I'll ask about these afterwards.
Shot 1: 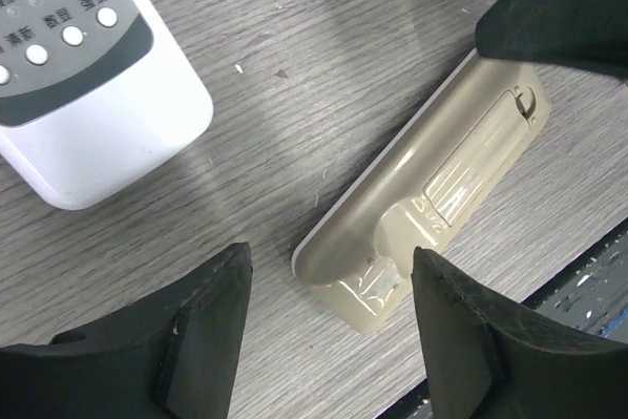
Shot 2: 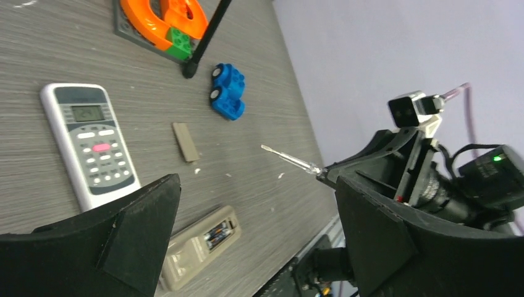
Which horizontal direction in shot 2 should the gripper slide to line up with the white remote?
Left.
